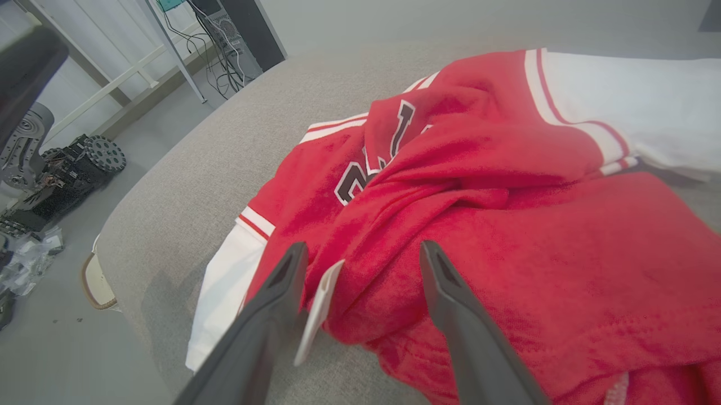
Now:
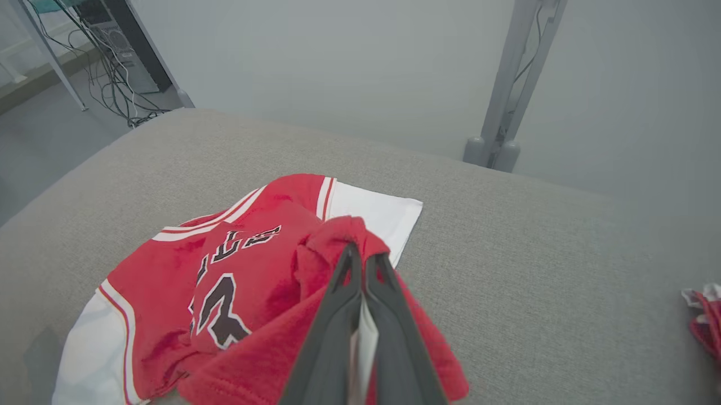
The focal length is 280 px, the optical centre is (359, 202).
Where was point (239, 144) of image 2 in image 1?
[376, 60]
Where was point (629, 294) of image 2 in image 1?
out of view
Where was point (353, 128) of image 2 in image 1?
hidden
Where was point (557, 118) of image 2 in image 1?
out of view
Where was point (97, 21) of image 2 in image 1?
[209, 12]
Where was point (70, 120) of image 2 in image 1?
[195, 111]
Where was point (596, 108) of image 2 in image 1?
out of view
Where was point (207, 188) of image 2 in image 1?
[349, 104]
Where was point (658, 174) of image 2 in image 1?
out of view
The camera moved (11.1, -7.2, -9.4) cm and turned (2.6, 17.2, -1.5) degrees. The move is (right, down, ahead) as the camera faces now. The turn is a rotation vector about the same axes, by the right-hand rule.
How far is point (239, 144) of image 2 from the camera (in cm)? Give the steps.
Match in image 1: (376, 60)
Lens distortion: small
With the camera's turn undone = (376, 60) rotated by (-2.6, -17.2, 1.5) degrees = (295, 72)
Disparity in y = 72 - 144 = -72 px
Pixels from centre = 72 - 202 = -130 px
Depth = (focal length * move down - pixels from centre * move ahead) / disparity = (280 * (-7.2) - (-130) * (-9.4)) / (-72) = (-2016 - 1222) / (-72) = -3238 / (-72) = 45.0 cm
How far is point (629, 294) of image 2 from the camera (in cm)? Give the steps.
Match in image 1: out of view, so can't triangulate
Depth ~ 24.2 cm
